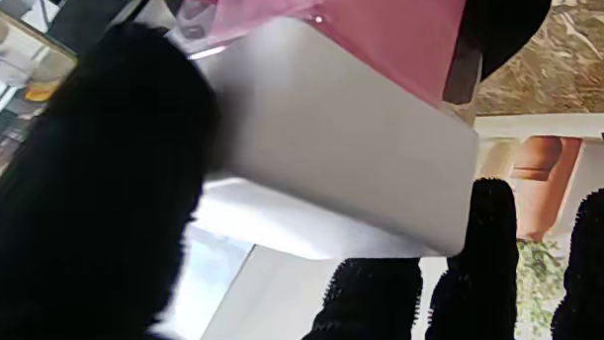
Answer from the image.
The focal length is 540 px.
I'd like to know the distance between the surface at (455, 210) and the surface at (562, 64). Answer in centimetres. No need to be exact.
49 centimetres
Could you figure out which of the surface at (399, 150) and the surface at (493, 156) is farther away?
the surface at (493, 156)
Is the surface at (303, 97) out past 23 centimetres from the camera? Write 1 for yes and 0 for no.
0
Roughly how far is the surface at (412, 244) from the surface at (399, 150) in the actual scene in centimetres? No need to be exact.
2 centimetres
Estimate how far the surface at (397, 227) lies from the surface at (303, 97) in the physical scene. Answer in centimetres. No need to be exact.
3 centimetres
is the surface at (412, 244) further away than 20 centimetres from cam
Write 1 for yes and 0 for no.
0
Estimate the camera's range to the surface at (455, 210). Answer in centimetres. No need to be exact.
11 centimetres
